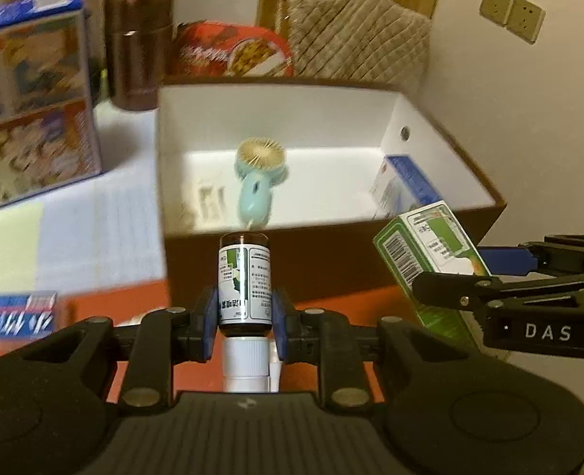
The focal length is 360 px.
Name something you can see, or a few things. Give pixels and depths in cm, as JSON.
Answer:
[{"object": "blue label", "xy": [18, 318], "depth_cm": 23.6}, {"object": "brown box", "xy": [352, 259], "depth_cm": 30.6}, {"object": "small brown spray bottle", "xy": [245, 282], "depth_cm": 14.0}, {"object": "red snack bag", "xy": [233, 53], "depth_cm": 52.5}]

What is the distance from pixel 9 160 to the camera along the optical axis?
297 mm

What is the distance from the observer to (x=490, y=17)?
636 mm

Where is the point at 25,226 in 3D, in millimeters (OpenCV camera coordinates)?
(-302, -6, 324)

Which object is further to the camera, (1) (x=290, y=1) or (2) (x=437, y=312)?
(1) (x=290, y=1)

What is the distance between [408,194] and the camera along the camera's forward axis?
392mm

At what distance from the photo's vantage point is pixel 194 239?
0.232 m

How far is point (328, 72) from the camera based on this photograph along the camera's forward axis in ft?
2.237

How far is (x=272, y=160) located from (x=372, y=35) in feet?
1.543

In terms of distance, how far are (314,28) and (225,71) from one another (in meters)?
0.214

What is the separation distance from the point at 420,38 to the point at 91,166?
0.769 meters

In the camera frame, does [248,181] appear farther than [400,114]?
No

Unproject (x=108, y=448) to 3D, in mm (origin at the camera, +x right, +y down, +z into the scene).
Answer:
(-28, 35, 45)

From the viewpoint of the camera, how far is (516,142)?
702 millimetres

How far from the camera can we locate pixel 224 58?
0.528 meters

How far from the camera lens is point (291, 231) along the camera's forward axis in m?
0.250

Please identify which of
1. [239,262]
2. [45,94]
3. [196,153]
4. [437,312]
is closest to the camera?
[239,262]

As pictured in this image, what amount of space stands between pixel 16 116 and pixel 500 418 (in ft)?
1.372
